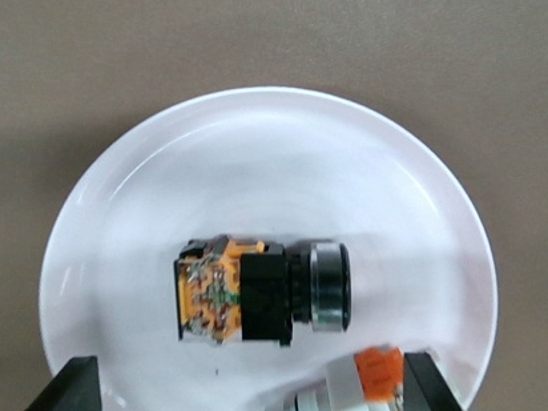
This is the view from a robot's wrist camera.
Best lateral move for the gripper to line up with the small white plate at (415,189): right.
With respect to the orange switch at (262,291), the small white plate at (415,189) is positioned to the right in the frame.
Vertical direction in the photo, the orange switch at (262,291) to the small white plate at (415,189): up.
